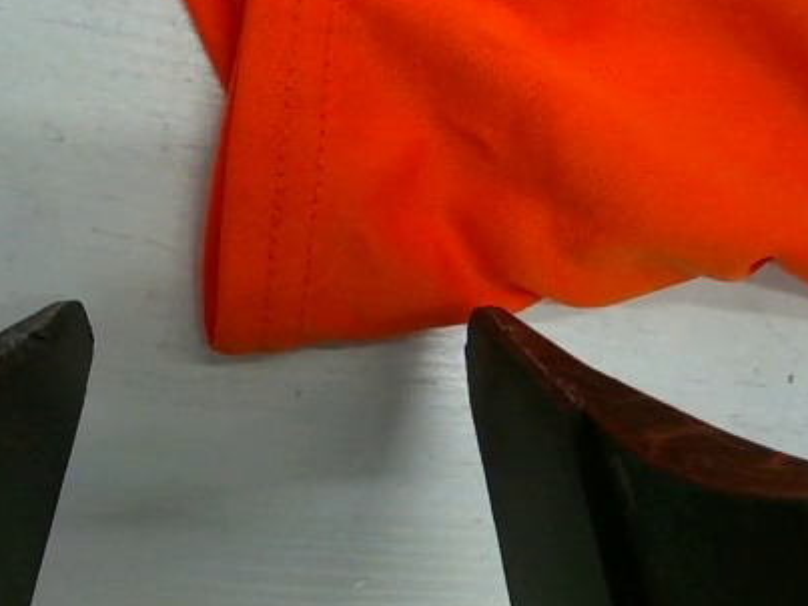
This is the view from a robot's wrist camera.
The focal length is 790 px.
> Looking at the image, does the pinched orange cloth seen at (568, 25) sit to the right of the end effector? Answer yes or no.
Yes.
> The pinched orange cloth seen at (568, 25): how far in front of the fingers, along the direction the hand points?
Around 47 mm to go.
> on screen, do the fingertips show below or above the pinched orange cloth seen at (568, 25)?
The fingertips appear below the pinched orange cloth seen at (568, 25) in the frame.
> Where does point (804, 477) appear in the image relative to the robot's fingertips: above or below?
Point (804, 477) appears below the robot's fingertips in the image.
